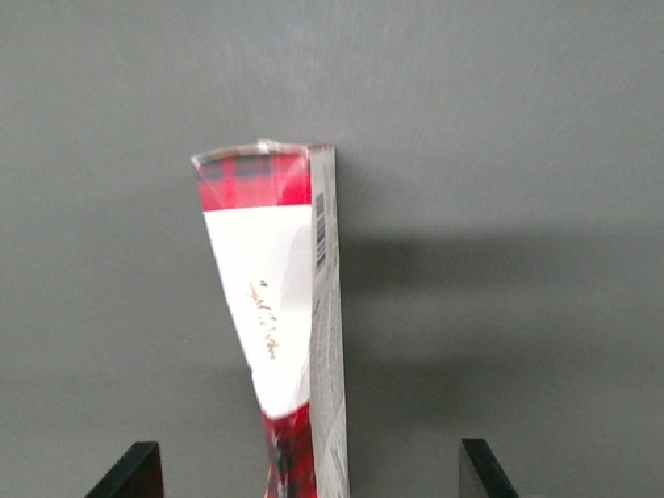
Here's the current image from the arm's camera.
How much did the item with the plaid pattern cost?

The photo doesn't show a price, so I can't tell.

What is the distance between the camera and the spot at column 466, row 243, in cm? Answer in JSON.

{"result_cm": 27.2}

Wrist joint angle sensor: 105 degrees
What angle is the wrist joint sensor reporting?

105 degrees

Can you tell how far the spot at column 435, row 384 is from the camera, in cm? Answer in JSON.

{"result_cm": 28.9}

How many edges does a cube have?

Twelve edges

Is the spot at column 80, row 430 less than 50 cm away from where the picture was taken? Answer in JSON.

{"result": true}

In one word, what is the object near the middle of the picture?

Box

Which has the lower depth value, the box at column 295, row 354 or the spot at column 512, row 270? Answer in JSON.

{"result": "box at column 295, row 354"}

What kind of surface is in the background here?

It's a plain, smooth grey surface with some soft shadows on it.

